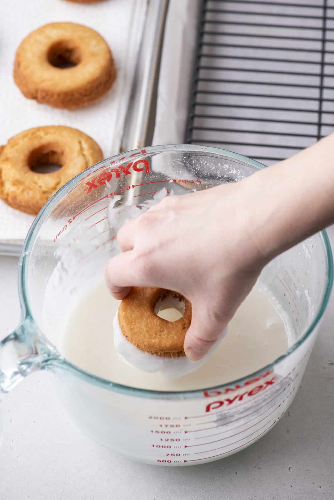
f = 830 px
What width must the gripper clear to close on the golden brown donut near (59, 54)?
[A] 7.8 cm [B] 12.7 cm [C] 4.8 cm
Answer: [A]
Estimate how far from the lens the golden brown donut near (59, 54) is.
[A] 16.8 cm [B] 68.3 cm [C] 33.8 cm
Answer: [B]
